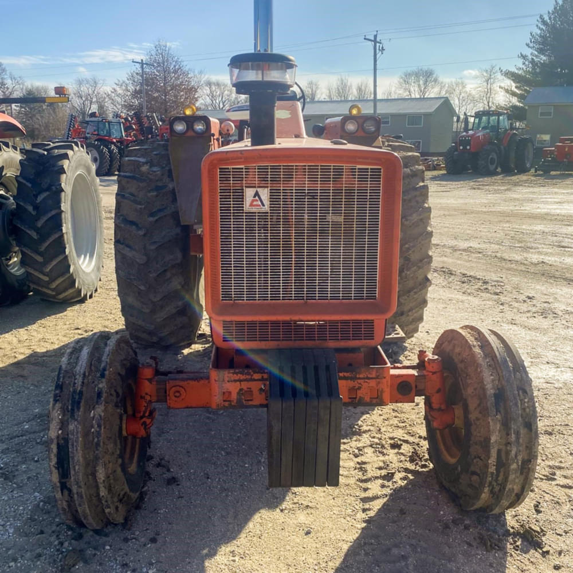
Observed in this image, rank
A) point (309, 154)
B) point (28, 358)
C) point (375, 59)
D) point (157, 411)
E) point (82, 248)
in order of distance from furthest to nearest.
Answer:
point (375, 59)
point (82, 248)
point (28, 358)
point (157, 411)
point (309, 154)

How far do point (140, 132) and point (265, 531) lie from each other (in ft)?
80.9

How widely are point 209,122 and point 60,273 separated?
257cm

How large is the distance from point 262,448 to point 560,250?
24.7 feet

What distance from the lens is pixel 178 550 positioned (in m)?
2.83

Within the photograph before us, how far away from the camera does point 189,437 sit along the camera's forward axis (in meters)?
3.85

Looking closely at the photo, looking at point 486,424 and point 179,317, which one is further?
point 179,317

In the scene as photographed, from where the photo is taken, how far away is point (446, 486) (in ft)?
10.4

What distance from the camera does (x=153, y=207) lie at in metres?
4.25

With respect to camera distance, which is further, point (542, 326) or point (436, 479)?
point (542, 326)

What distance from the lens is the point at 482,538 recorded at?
2.89m

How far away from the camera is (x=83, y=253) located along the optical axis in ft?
22.7

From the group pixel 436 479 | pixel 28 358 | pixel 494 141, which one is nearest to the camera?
pixel 436 479

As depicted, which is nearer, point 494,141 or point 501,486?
point 501,486

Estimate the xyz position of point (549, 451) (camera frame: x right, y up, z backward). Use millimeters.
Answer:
(1669, -1050, -3697)

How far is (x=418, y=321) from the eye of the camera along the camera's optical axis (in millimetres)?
5004

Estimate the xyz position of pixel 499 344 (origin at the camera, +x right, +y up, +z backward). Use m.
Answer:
(1.07, -0.29, -2.91)

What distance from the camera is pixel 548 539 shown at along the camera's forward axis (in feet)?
9.57

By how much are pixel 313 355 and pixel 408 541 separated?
41.0 inches

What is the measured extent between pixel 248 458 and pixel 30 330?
10.8 feet

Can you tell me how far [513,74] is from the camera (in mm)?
47875

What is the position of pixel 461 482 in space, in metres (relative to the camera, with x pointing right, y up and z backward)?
(0.89, -1.00, -2.97)

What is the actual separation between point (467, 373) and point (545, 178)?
23.4 m
